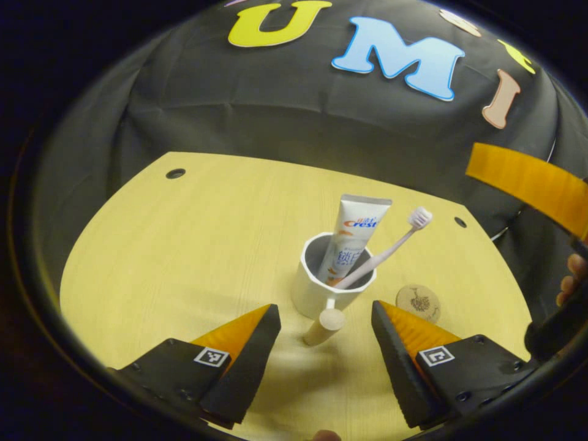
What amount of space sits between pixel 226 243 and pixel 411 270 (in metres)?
0.335

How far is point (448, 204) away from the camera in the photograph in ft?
1.922

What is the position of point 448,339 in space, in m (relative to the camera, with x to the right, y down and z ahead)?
(0.079, 0.074, 0.062)

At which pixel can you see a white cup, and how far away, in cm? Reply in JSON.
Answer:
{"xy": [310, 288], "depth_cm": 18.0}

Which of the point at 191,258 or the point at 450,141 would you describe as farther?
the point at 450,141

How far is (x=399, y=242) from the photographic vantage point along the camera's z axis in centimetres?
16.3

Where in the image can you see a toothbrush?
[392,247]

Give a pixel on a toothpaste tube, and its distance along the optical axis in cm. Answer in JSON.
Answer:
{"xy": [354, 234], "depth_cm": 15.8}

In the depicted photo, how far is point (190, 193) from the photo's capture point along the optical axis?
39.5 cm

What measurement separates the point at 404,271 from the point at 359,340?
177mm

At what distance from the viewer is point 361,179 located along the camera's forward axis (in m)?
0.590

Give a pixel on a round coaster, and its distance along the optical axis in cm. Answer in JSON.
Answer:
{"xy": [418, 302], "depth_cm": 24.9}

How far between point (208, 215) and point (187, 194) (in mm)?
104

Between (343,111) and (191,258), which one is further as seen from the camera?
(343,111)

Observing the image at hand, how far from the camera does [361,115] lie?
470mm

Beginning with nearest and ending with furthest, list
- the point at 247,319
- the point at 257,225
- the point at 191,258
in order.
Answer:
1. the point at 247,319
2. the point at 191,258
3. the point at 257,225

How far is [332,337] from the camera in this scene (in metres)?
0.203

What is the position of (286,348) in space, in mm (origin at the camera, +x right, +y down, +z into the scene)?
(-17, 171, 186)

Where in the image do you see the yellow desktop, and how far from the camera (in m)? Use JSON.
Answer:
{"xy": [193, 245], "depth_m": 0.289}

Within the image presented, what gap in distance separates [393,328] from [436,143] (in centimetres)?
67.5

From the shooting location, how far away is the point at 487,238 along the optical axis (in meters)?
0.448

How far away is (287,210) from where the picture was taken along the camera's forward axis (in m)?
0.396
